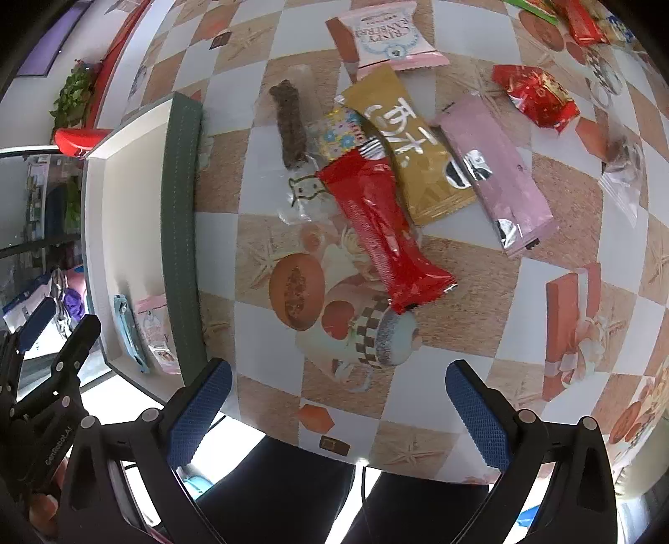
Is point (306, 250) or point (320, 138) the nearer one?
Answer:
point (320, 138)
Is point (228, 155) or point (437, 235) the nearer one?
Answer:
point (437, 235)
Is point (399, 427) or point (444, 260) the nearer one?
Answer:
point (444, 260)
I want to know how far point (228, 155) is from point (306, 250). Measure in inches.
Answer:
4.3 in
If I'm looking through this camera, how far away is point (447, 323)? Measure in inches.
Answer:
6.6 in
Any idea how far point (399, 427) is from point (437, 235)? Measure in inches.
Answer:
6.3 in
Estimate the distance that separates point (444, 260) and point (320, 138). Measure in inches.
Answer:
4.5 in
